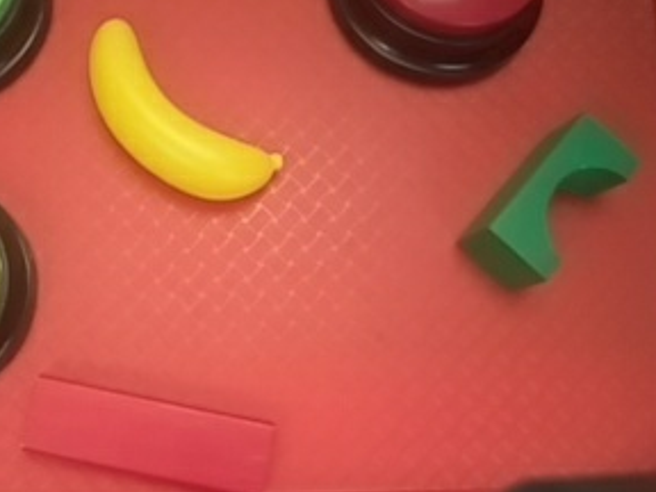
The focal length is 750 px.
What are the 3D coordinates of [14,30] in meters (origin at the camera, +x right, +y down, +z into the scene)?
(-0.117, -0.083, 0.278)

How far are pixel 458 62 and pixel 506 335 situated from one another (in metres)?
0.109

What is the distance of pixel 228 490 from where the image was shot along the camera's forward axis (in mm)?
265

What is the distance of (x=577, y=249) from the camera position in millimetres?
321

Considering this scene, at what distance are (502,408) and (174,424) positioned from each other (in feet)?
0.422

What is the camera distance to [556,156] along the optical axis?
30.6 centimetres

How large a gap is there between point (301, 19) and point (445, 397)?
16.3cm

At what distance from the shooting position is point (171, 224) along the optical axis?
292mm

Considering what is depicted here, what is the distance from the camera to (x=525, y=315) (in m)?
0.311

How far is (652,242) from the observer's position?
32.8 centimetres

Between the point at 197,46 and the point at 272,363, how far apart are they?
0.430ft

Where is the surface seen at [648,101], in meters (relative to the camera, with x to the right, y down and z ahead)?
(0.135, -0.061, 0.341)

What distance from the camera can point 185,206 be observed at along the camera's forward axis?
0.295 meters

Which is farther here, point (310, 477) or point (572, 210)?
point (572, 210)

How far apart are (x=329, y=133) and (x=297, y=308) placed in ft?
0.237

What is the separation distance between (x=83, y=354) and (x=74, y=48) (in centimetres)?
12.4

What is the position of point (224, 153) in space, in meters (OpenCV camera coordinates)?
(-0.038, -0.035, 0.281)

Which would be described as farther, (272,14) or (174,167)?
(272,14)

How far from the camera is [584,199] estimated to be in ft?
1.068

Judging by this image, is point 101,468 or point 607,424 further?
point 607,424

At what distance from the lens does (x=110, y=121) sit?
0.282 meters
